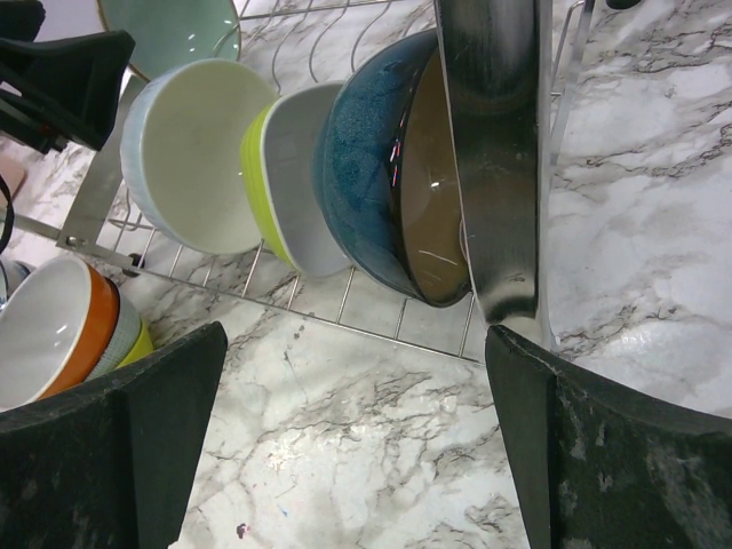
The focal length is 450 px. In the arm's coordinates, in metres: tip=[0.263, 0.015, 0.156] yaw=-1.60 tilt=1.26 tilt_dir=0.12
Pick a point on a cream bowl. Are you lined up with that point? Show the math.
Cream bowl: pixel (187, 122)
Going straight down, the gripper lands at: (462, 385)
Error right in the picture ≈ -0.117 m
Error up in the picture ≈ 0.143 m
Picture right, in the arm's axes = (cos(yaw), sin(yaw)) = (cos(-1.60), sin(-1.60)) = (-0.029, -1.000)
Picture up, in the arm's axes = (-sin(yaw), cos(yaw)) = (1.000, -0.029)
Move = error right × picture right + error up × picture up = -0.117 × (-0.029, -1.000) + 0.143 × (1.000, -0.029) = (0.146, 0.113) m
Target = tip + move = (0.263, 0.015) + (0.146, 0.113) = (0.409, 0.128) m
Length of the move = √(0.146² + 0.113²) = 0.185 m
Lined up (within 0.02 m)? 0.185 ≥ 0.02, so no
